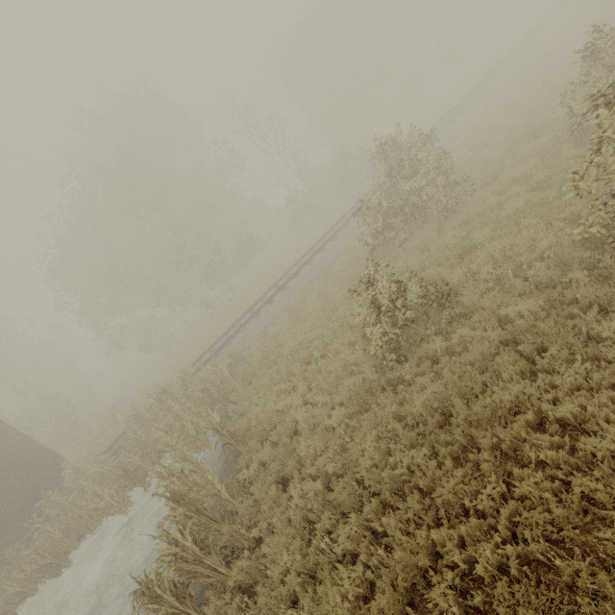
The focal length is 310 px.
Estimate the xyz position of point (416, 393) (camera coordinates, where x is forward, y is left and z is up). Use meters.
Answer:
(5.96, -2.12, -1.67)

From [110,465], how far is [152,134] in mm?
22564

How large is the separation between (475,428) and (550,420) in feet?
3.33

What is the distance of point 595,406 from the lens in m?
4.03

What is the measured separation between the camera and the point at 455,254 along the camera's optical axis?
884 centimetres

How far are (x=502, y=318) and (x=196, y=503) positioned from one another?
25.5 feet

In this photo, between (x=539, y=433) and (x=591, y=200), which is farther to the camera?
(x=591, y=200)

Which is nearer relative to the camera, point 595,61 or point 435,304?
point 435,304

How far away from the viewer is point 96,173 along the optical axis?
20156 millimetres

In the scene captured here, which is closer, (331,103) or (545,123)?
(545,123)

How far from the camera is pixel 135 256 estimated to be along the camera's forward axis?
2416 centimetres

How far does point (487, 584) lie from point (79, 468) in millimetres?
15799

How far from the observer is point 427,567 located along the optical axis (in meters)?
4.16

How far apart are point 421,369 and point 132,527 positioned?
37.2 feet

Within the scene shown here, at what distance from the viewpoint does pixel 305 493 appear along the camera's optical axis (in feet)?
19.6

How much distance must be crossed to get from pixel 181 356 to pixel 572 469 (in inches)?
897

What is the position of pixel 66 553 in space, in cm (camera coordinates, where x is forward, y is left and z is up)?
(1222, 956, -979)

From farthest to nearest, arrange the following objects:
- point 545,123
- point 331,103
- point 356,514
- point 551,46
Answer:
point 331,103
point 551,46
point 545,123
point 356,514

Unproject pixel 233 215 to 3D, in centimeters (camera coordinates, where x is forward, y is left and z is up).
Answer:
(2767, 670, 826)

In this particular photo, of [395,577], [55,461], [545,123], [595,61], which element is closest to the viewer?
[395,577]

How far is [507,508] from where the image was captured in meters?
3.93

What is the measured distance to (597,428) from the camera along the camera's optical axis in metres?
4.00

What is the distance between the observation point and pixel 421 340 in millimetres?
7305
